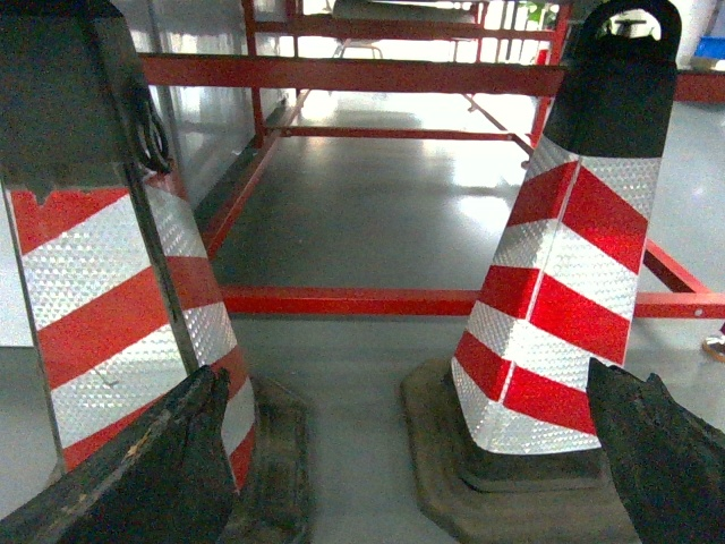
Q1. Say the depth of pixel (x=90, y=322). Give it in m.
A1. about 0.408 meters

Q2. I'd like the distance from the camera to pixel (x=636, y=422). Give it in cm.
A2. about 8.7 centimeters

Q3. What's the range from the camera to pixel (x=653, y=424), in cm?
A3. about 8.1 centimeters

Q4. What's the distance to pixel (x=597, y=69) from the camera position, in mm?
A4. about 452 millimeters

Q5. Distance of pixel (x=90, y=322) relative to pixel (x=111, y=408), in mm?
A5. about 90 millimeters

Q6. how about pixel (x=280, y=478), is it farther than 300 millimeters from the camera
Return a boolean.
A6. true

